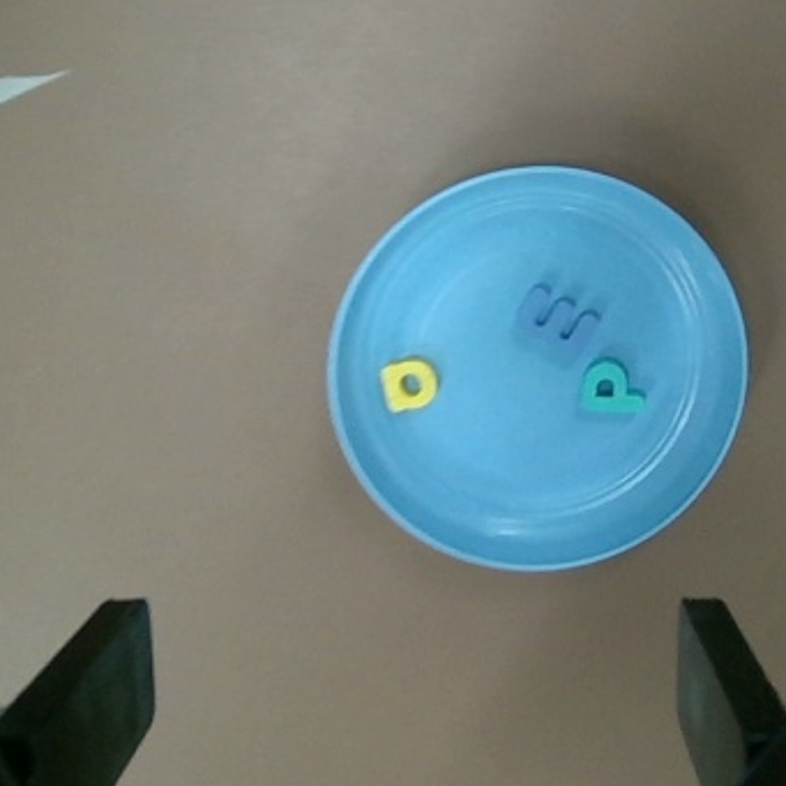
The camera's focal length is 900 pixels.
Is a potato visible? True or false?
False.
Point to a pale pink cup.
No pale pink cup in this image.
